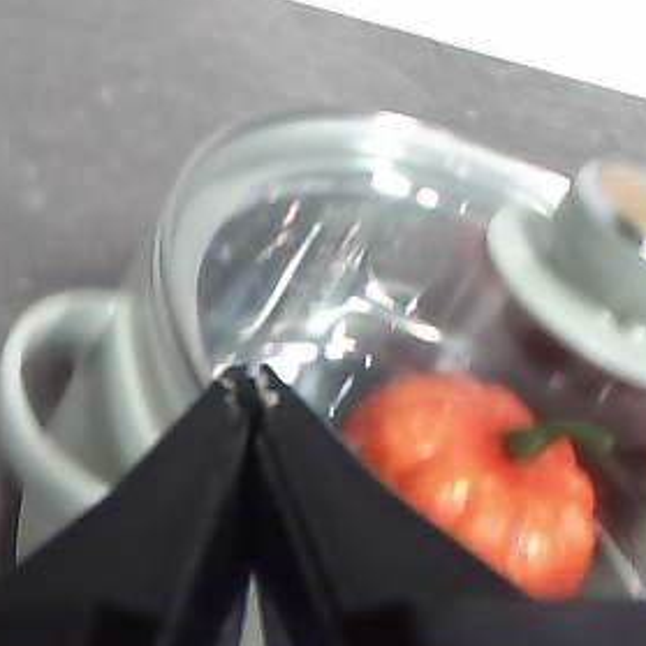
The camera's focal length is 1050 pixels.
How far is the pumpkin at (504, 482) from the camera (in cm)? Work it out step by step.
Actual size ≈ 7.9 cm
Edge pixels: (381, 386), (596, 554)
Apparent size = sqrt((596 - 381)^2 + (554 - 386)^2) = 273 px
Depth = focal length * actual size / apparent size = 1050 * 7.9 / 273 = 30.4 cm
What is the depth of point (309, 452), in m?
0.104
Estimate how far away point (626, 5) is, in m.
0.981
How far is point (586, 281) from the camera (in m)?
0.273
